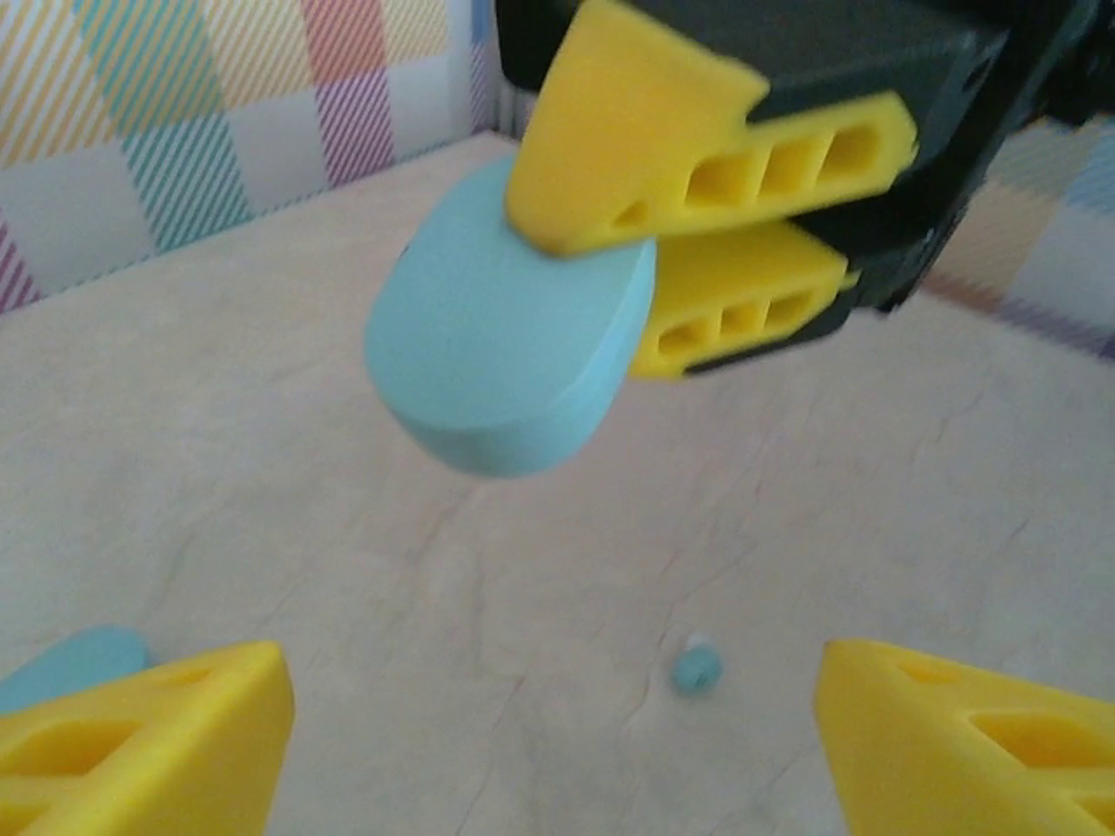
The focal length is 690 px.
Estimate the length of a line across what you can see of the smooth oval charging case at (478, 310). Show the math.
Real span ~ 4.2 cm
Edges: (398, 262), (615, 391)
Span in the image = sqrt((615 - 398)**2 + (391 - 262)**2) = 252 px
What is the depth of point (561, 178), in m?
0.10
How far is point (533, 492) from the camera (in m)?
0.37
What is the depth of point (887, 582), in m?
0.34
